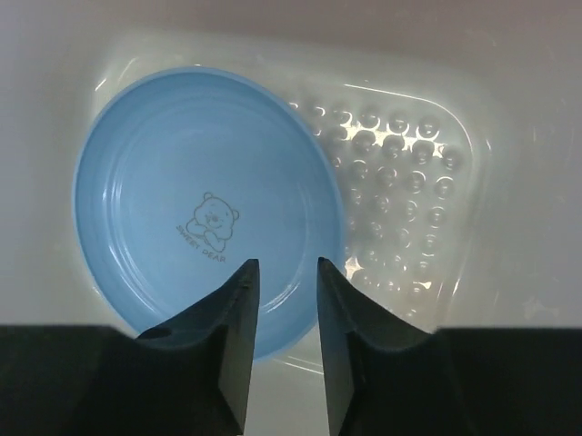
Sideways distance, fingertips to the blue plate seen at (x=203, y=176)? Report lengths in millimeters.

61mm to the left

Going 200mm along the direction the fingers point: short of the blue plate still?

nope

